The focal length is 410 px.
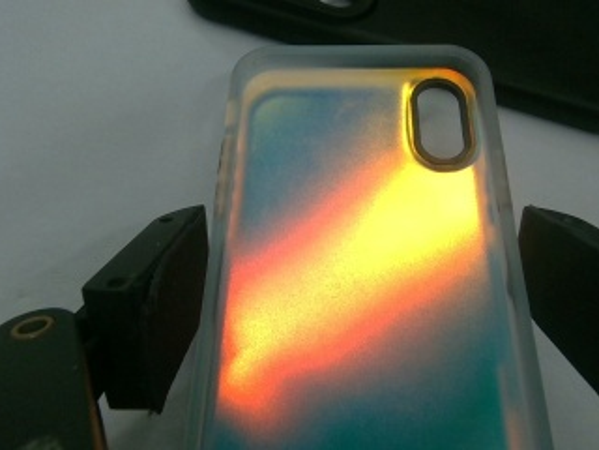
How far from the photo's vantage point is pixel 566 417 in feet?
0.337

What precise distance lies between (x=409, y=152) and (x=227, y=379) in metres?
0.062

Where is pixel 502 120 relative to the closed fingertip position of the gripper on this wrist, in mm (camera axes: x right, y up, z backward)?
(55, 38, -26)

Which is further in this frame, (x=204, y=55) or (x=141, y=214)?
(x=204, y=55)

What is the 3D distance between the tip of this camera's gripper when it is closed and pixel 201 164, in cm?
5.0

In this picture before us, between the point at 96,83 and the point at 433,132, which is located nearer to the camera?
the point at 433,132

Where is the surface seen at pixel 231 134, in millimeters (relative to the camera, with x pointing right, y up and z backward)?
(-16, 22, -99)

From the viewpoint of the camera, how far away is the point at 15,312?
4.00 inches

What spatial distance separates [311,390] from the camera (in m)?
0.077

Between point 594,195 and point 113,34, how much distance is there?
0.168 metres

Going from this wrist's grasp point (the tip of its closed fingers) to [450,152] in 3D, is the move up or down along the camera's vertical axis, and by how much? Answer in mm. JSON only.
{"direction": "up", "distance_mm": 19}

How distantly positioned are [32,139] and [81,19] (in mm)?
47

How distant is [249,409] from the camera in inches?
3.00

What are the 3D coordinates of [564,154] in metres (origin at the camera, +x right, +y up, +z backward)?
(0.091, 0.024, -0.134)

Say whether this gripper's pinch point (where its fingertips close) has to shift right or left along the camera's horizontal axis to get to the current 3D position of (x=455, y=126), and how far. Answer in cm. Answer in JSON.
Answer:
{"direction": "right", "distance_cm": 2.3}

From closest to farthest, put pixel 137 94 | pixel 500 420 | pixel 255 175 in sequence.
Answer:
pixel 500 420 < pixel 255 175 < pixel 137 94

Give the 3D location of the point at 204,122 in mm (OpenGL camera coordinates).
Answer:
(-29, 31, -127)

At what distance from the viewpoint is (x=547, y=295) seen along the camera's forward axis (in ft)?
0.266

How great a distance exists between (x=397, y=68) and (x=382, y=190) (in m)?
0.033

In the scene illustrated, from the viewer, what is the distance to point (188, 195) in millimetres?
117

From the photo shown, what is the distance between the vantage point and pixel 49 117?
0.402ft

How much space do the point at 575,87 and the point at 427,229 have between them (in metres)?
0.096

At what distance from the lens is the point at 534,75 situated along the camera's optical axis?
13.5cm

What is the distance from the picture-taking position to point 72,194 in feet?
0.375

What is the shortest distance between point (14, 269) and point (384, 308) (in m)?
0.092

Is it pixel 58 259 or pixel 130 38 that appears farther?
pixel 130 38

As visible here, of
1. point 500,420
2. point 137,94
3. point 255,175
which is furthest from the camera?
point 137,94
